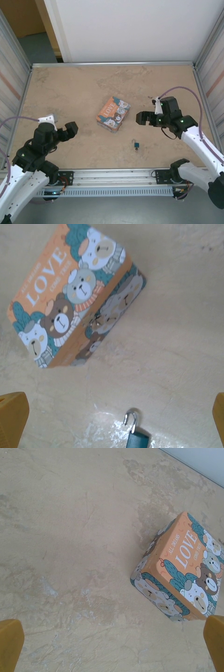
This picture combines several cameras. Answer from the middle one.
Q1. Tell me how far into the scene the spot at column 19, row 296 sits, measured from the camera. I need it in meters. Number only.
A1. 0.272

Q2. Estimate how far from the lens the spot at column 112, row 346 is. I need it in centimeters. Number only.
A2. 26.5

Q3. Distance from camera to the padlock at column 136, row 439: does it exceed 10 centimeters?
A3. Yes.

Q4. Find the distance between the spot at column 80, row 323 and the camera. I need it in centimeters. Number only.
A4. 20.9

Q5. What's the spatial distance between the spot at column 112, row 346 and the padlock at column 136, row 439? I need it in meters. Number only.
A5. 0.122

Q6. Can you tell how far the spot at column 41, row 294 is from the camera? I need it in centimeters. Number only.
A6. 24.7

